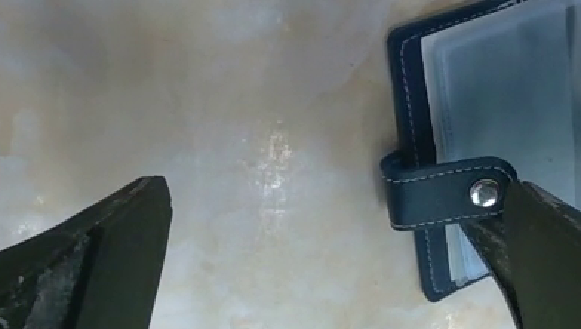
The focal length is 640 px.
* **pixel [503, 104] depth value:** 8.3 inches
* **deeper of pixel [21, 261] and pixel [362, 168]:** Pixel [362, 168]
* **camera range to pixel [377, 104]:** 7.8 inches
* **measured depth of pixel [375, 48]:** 7.5 inches
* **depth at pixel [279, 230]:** 7.9 inches
